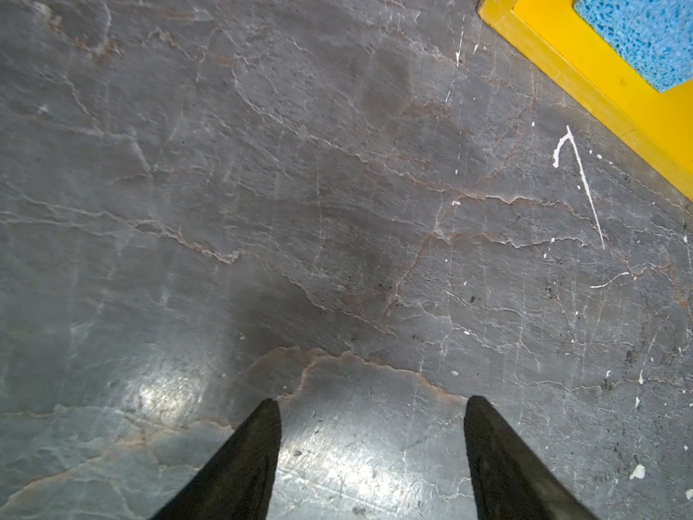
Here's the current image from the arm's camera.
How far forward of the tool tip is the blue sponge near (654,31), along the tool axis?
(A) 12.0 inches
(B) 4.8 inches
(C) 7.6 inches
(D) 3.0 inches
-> B
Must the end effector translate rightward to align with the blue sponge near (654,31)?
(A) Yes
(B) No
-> A
